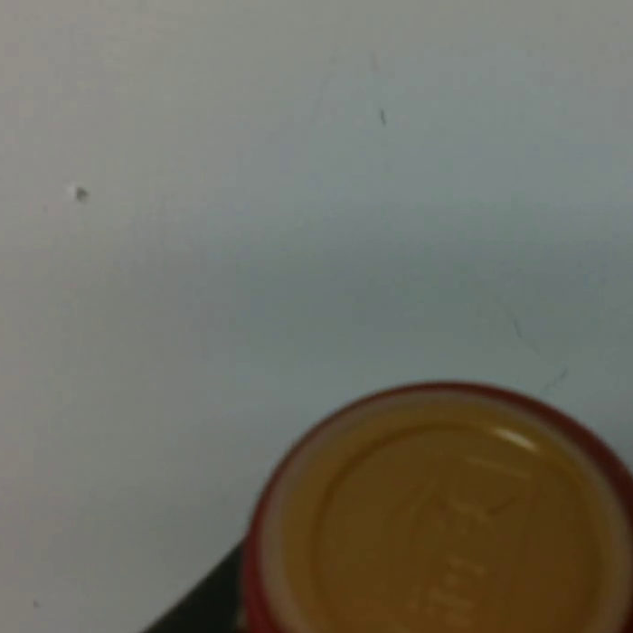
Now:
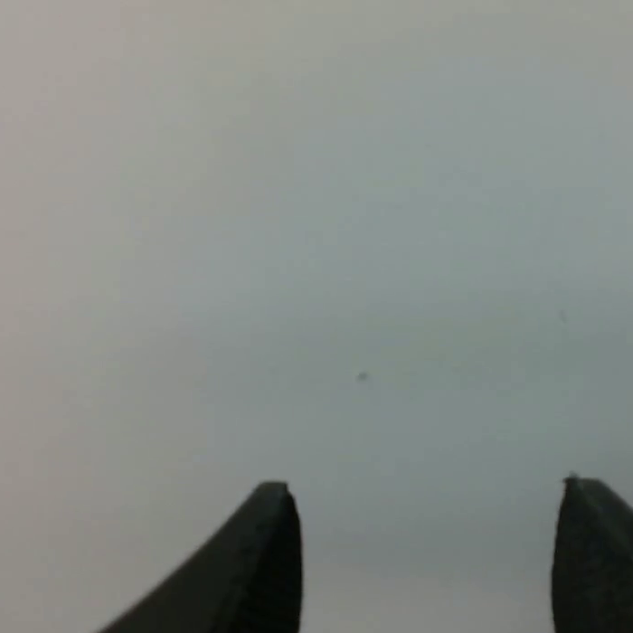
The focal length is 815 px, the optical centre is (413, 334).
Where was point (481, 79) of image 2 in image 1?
out of view
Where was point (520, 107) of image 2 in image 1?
out of view
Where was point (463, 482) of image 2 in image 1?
[257, 369]
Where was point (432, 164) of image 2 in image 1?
out of view
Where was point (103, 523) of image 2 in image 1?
out of view
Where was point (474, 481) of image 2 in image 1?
[272, 368]
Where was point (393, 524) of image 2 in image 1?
[165, 426]
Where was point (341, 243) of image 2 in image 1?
out of view
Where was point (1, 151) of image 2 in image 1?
out of view
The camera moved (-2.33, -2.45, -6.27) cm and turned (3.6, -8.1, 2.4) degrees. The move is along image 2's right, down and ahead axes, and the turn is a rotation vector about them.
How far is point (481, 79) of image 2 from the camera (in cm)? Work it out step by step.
Match in image 1: out of view, so can't triangulate
Depth by eye ≈ 17.0 cm
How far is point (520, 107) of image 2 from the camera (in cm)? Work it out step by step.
Match in image 1: out of view, so can't triangulate
Depth by eye ≈ 17.3 cm
